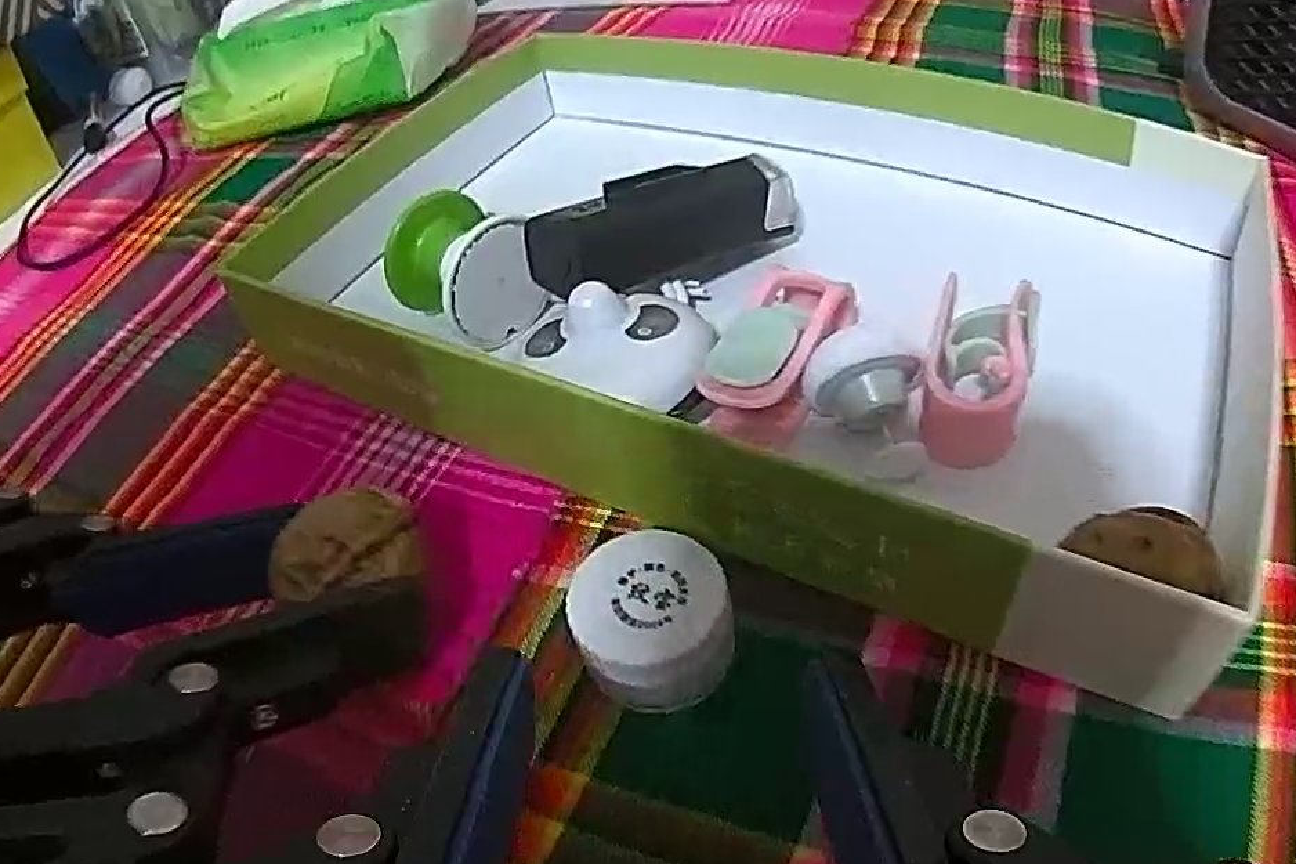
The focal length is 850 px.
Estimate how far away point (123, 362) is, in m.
0.24
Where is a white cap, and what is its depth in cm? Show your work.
Position in the image: (654, 620)
Opposite edges: (631, 531), (671, 713)
Size in the image = sqrt((671 - 631)**2 + (713 - 531)**2) = 186 px
Physical size ~ 3.2 cm
Distance from the camera = focal length * physical size / size in the image = 850 * 3.2 / 186 = 14.6 cm
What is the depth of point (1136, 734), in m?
0.12
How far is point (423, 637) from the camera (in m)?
0.14
